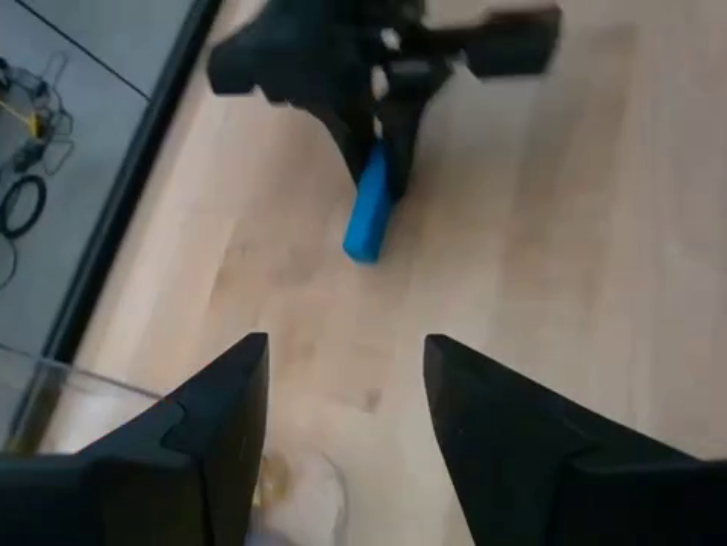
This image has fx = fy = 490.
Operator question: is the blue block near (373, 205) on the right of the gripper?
yep
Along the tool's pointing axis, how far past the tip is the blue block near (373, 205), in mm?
approx. 190 mm
